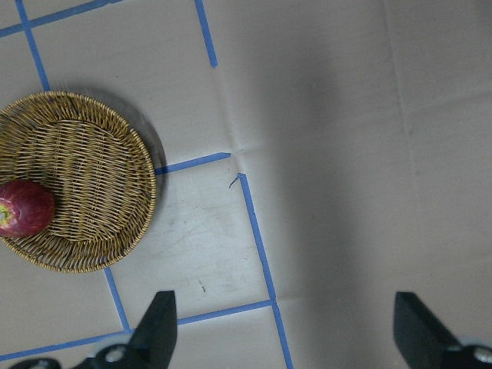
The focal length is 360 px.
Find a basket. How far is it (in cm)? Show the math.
Pixel: (67, 142)
Edges: (78, 94), (78, 272)
Apparent size = 272 − 94 = 178 px
Real size ≈ 24.5 cm
Depth = focal length × real size ÷ apparent size = 360 × 24.5 ÷ 178 = 49.6 cm
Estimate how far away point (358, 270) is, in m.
0.547
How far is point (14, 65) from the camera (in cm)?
48.1
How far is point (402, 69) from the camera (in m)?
0.482
